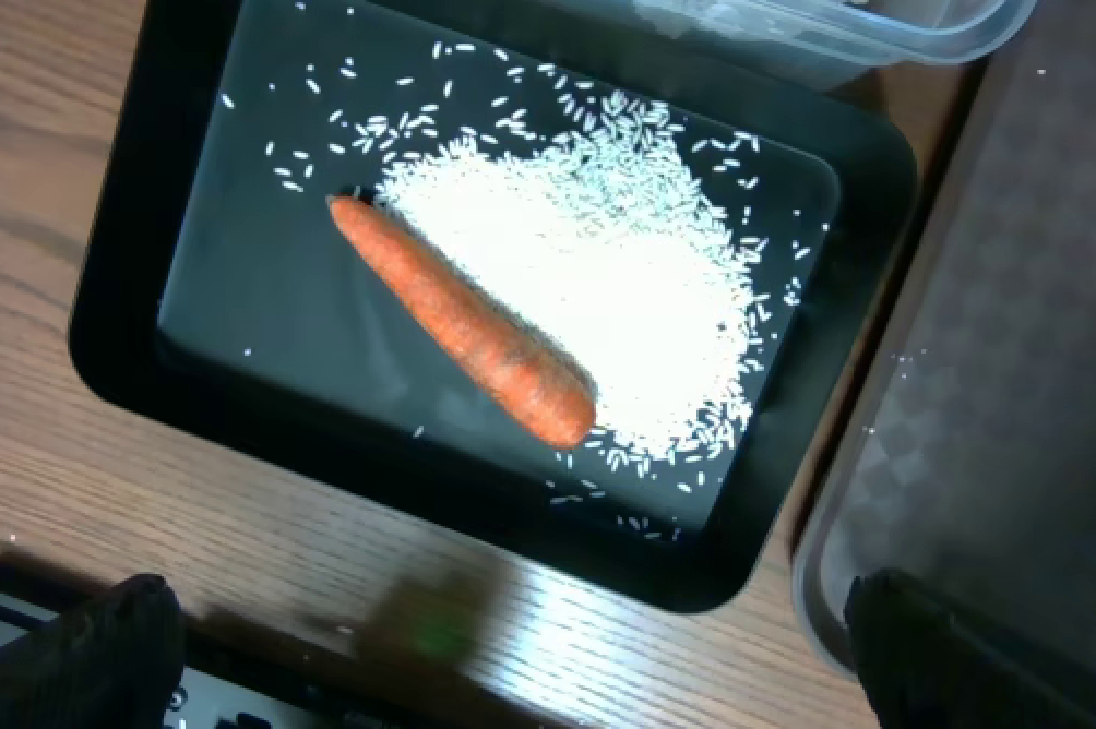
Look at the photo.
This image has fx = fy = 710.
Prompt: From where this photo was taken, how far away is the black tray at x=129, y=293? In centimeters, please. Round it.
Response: Maybe 29 centimeters.

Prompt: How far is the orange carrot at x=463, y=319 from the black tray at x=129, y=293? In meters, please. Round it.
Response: 0.14 meters

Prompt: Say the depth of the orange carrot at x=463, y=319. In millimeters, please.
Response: It's roughly 271 millimeters from the lens.

